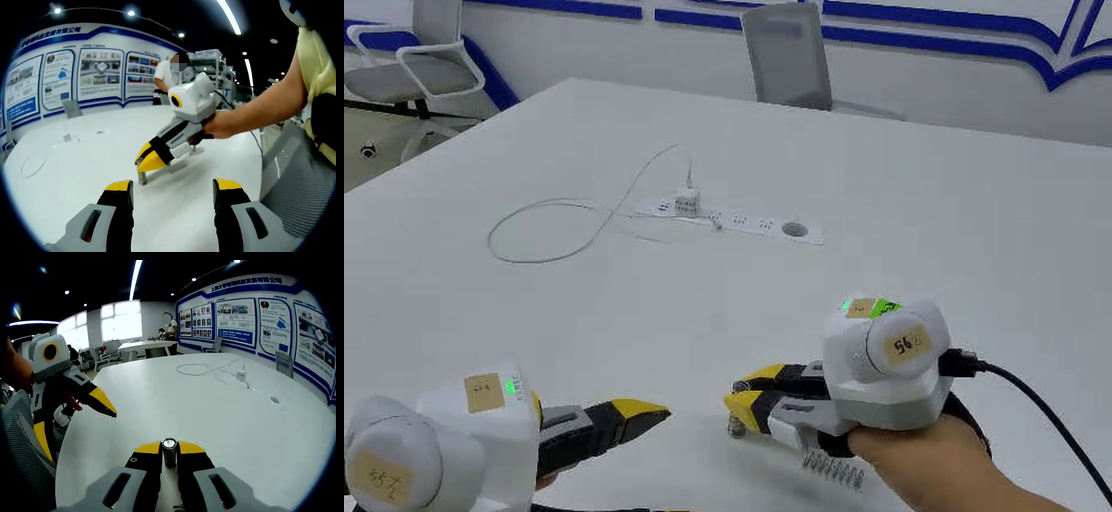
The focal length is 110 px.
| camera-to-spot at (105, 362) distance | 205 cm |
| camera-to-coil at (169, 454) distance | 11 cm |
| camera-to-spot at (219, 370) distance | 49 cm |
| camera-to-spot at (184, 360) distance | 65 cm |
